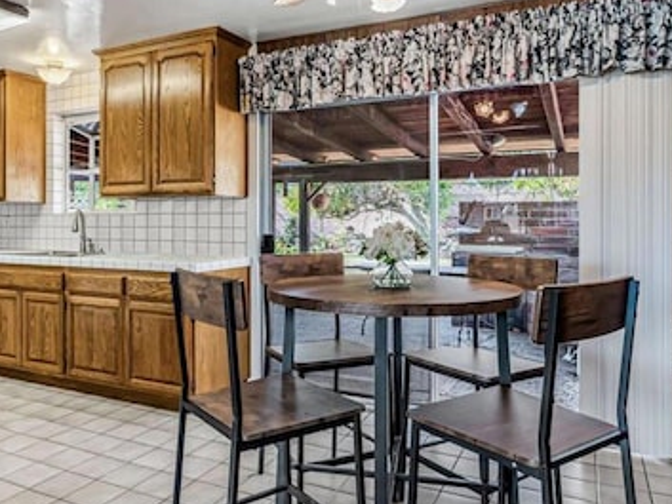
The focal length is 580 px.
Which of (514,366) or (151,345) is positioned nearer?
(514,366)

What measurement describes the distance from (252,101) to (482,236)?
5.46 feet

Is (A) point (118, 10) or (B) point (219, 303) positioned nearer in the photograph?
(B) point (219, 303)

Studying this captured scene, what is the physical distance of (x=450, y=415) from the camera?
5.81 ft

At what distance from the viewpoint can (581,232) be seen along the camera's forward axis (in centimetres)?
311

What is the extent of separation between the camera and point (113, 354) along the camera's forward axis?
365 cm

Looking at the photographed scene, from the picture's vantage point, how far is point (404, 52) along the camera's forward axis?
327 cm

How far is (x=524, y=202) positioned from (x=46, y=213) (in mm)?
3707

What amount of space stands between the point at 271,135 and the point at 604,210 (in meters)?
2.08

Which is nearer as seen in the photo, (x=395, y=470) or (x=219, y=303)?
(x=219, y=303)

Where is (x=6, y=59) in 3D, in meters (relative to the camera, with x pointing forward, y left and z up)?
(4.12, 2.48, 1.45)

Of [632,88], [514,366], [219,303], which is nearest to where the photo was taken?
[219,303]

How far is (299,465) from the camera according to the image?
7.42 ft

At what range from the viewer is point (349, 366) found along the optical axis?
7.92 feet

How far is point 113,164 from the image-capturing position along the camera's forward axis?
3.94 meters

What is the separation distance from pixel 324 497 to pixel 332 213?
6.13 ft

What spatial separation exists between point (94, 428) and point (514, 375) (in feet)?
7.58

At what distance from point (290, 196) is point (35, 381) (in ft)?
7.41

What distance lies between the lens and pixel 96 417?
3.41m

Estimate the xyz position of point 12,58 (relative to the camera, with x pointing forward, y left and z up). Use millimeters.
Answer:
(4059, 2406, 1442)

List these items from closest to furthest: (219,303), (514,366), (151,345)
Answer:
(219,303) < (514,366) < (151,345)

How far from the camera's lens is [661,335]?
2.97 metres

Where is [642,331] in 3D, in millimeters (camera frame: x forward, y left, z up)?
(2992, -1480, -381)
